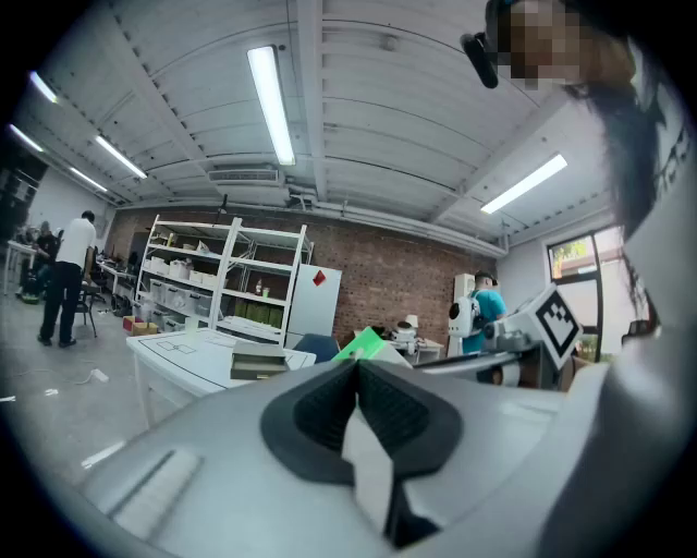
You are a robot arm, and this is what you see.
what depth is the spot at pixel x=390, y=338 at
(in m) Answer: about 2.105 meters
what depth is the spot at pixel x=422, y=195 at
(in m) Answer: about 2.332 meters
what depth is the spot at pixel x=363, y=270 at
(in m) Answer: about 2.701 meters
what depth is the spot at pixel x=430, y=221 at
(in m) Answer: about 2.744 meters
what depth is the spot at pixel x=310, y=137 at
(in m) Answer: about 1.405 meters
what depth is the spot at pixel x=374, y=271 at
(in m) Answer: about 2.716 meters
